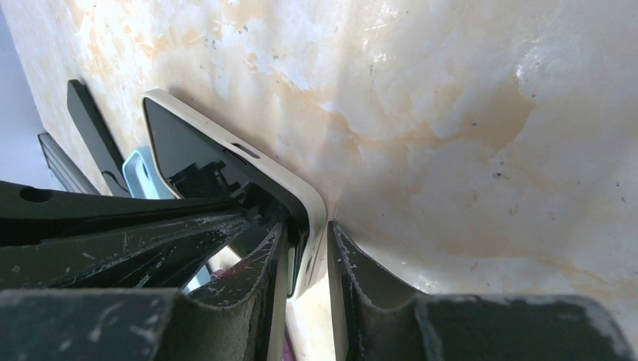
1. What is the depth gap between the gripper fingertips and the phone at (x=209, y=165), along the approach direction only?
42 millimetres or so.
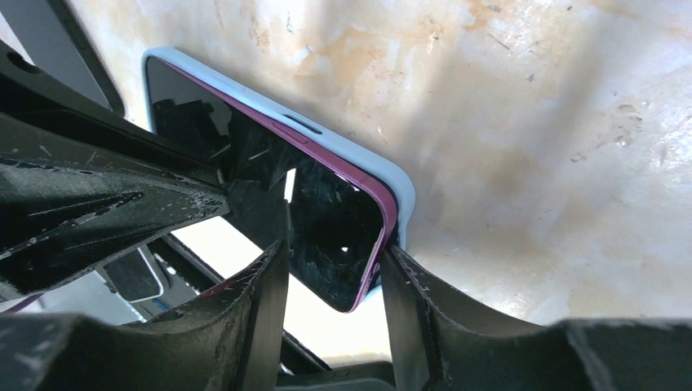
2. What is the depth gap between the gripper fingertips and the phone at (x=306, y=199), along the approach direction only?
10 millimetres or so.
